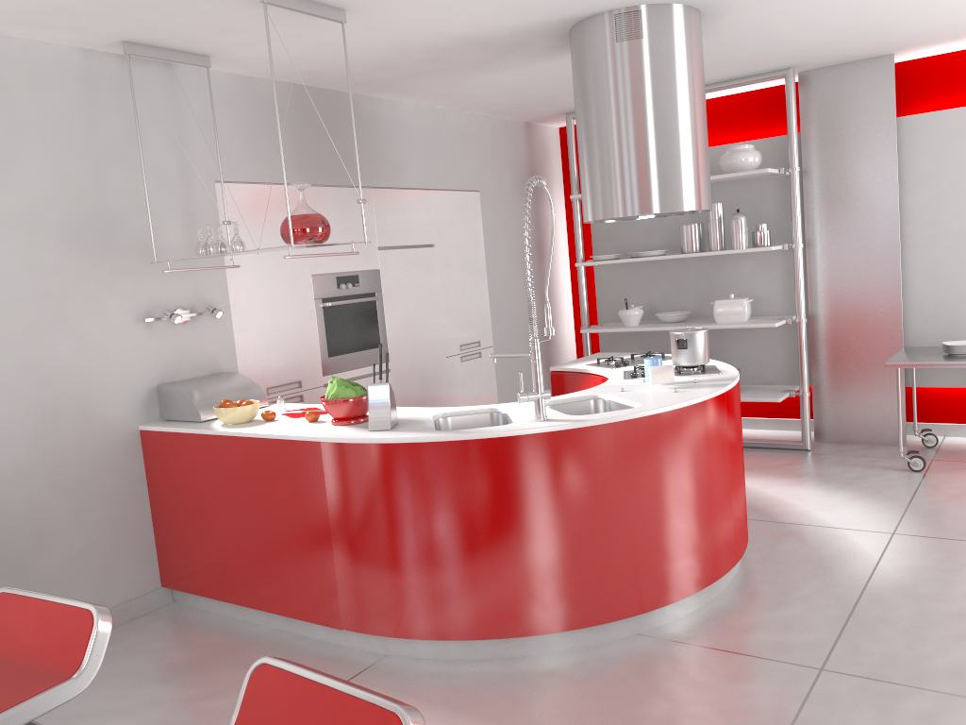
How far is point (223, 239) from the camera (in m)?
3.757
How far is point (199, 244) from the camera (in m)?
3.861
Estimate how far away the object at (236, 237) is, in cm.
373.1
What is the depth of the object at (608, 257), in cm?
638.3
